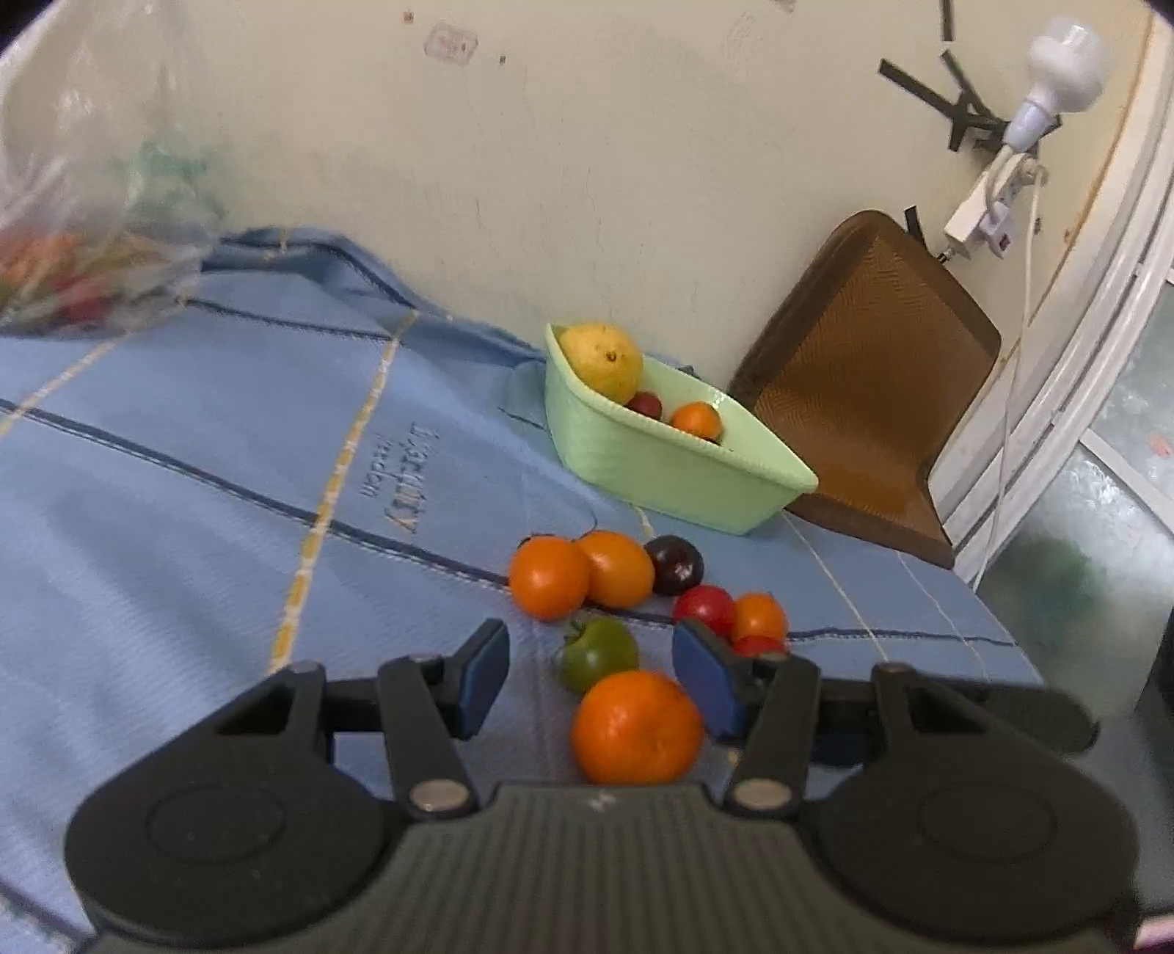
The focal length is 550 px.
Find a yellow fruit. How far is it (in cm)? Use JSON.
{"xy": [602, 360], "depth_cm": 34.9}
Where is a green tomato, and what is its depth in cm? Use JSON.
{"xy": [599, 654], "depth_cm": 17.0}
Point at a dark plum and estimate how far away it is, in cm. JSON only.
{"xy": [676, 566], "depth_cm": 23.3}
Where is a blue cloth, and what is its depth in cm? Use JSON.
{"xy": [184, 478], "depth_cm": 15.7}
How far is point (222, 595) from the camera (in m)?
0.135
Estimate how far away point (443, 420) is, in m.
0.278
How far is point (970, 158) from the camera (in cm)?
38.9
